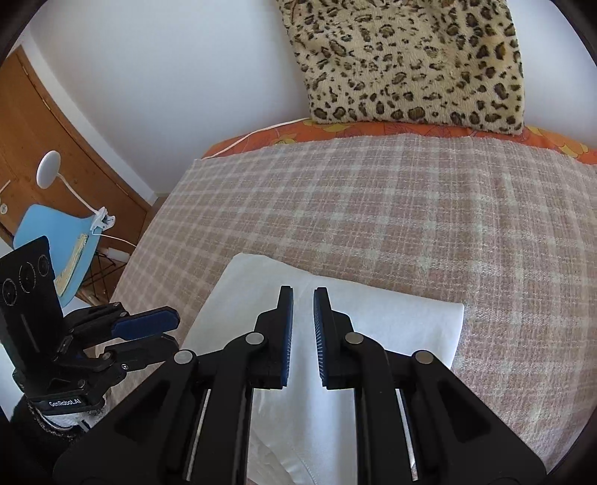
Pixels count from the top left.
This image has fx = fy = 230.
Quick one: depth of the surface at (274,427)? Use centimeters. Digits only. 14.1
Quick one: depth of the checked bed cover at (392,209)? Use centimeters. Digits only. 21.8
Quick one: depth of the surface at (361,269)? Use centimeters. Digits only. 19.8
